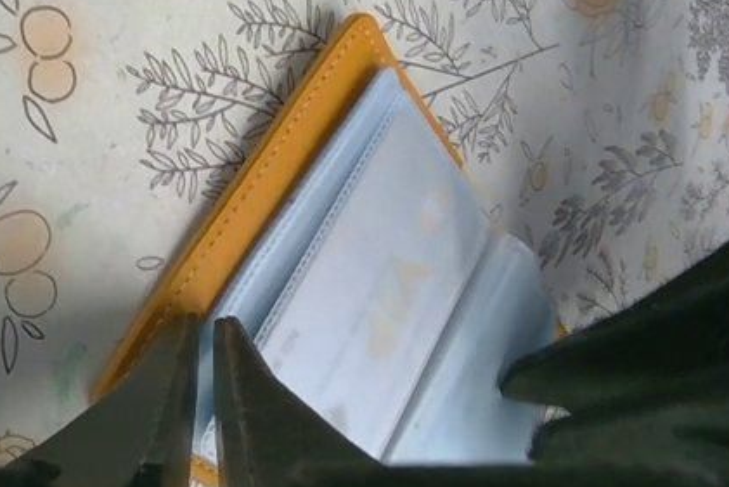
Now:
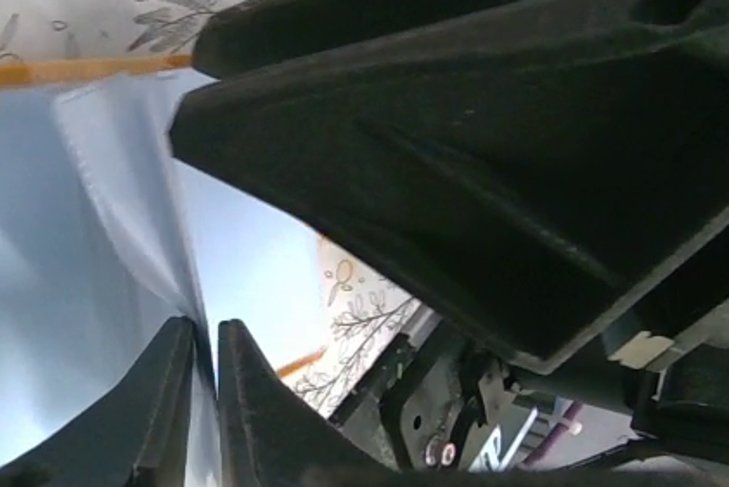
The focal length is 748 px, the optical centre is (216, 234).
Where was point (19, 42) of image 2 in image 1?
[548, 156]
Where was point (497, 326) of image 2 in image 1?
moved
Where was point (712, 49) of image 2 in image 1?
moved
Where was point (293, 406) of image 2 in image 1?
on the gripper
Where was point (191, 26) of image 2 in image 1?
[622, 178]
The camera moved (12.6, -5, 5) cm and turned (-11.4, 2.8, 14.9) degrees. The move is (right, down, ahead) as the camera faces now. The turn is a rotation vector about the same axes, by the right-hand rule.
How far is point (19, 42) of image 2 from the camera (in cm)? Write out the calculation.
Match in image 1: (548, 156)
Lens distortion: small
With the camera's turn undone = (548, 156) rotated by (11.4, -2.8, -14.9) degrees = (470, -78)
Disparity in x = 470 - 19 = 451 px
Pixels from centre = 470 - 216 = 254 px
Depth = (focal length · move right - pixels from centre · move ahead) / disparity = (748 · 12.6 - 254 · 5) / 451 = (9424.8 - 1270) / 451 = 8154.8 / 451 = 18.1 cm
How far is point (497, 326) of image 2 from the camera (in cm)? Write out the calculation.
Match in image 1: it moved, so can't triangulate
Estimated depth ≈ 13.2 cm
